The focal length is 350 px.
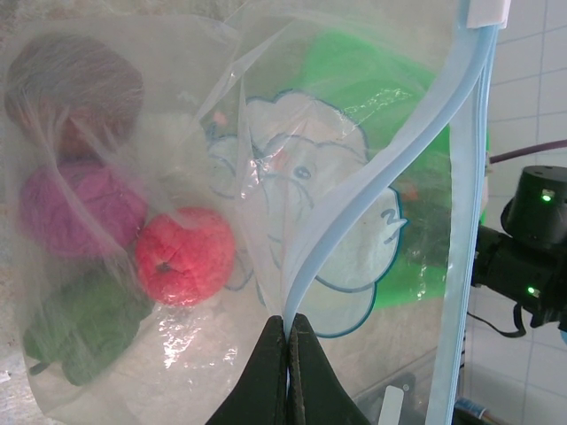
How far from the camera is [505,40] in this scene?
0.652 meters

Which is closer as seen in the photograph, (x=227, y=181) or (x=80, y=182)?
(x=80, y=182)

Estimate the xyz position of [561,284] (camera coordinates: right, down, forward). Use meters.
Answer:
(0.234, 0.059, 0.288)

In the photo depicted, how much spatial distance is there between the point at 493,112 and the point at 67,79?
0.714m

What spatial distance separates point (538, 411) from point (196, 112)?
790 millimetres

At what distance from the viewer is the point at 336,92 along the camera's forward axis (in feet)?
1.232

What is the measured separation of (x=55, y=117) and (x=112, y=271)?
12.5 centimetres

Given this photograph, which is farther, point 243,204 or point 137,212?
point 243,204

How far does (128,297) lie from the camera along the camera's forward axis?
292 millimetres

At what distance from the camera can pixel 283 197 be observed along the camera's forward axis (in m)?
0.335

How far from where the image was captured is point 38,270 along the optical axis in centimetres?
25.2

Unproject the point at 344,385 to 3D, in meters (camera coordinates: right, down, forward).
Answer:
(0.086, 0.240, 0.483)

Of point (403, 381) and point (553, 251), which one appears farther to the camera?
point (403, 381)

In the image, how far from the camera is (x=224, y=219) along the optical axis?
32.9 centimetres

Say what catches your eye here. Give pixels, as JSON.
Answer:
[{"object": "curl", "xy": [391, 217]}, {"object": "zip-top bag", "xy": [354, 177]}]

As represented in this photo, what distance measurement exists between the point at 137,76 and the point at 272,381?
0.300m

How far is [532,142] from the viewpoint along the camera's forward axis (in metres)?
0.626

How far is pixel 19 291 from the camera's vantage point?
0.804 ft
